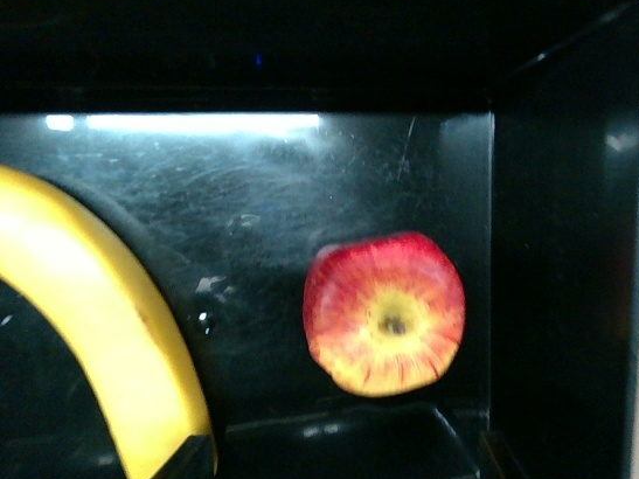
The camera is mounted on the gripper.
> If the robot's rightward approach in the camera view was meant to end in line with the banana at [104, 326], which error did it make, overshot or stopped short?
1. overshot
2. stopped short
1.
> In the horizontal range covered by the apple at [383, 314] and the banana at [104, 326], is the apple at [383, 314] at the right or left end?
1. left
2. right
2.
